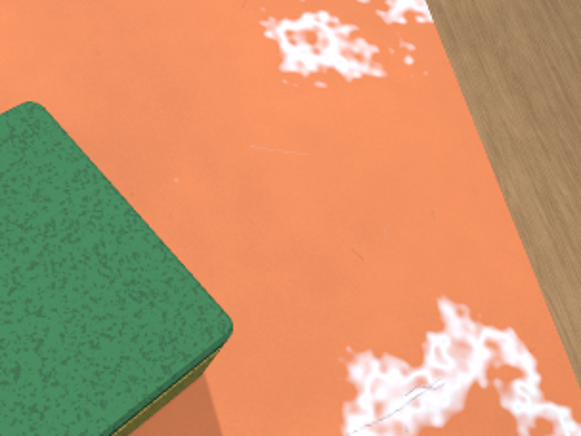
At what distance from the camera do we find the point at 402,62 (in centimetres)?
23.6

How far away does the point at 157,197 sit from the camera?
0.18m

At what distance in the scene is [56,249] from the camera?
0.13m

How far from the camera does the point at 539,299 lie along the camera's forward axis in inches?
8.14

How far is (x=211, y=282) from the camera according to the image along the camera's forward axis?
0.17m

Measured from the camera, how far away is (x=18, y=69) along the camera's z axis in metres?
0.19

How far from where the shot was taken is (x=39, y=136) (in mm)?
144
